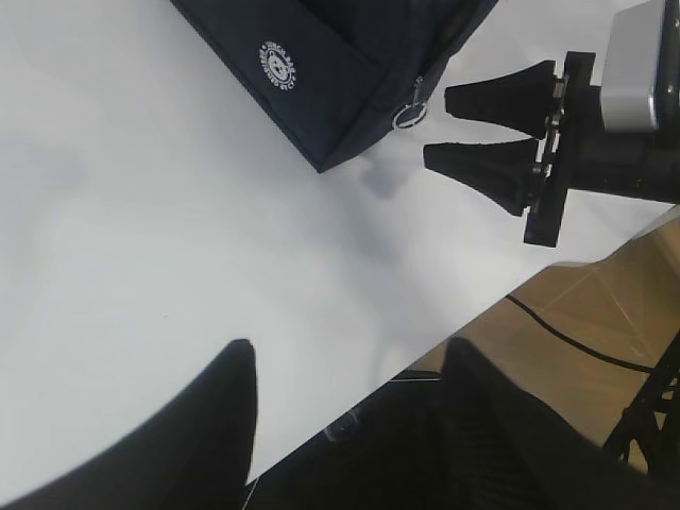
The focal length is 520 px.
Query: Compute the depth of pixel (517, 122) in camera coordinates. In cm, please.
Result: 31.6 cm
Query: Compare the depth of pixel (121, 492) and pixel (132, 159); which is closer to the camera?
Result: pixel (121, 492)
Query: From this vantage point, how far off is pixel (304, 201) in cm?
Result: 42.7 cm
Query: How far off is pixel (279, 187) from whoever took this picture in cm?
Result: 42.5 cm
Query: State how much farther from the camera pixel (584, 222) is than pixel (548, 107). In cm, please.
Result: 19.1 cm
